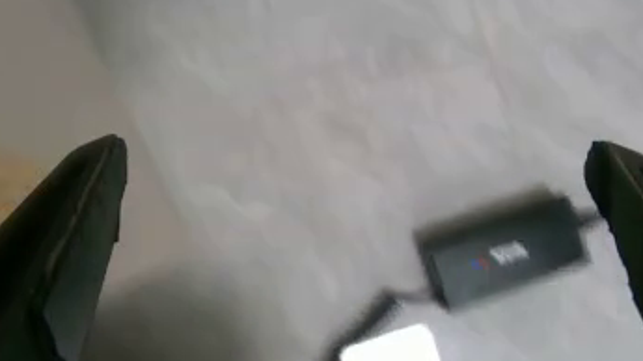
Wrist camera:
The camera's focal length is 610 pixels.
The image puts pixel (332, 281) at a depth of 79.1 cm.
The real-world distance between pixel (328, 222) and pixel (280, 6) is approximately 29.1 cm.
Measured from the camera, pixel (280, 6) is 79.9 cm away.
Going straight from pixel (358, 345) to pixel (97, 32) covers 52.9 cm.
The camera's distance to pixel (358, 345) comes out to 79.4 cm.
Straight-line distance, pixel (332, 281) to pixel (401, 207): 13.2 cm.
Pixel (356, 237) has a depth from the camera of 79.5 cm.
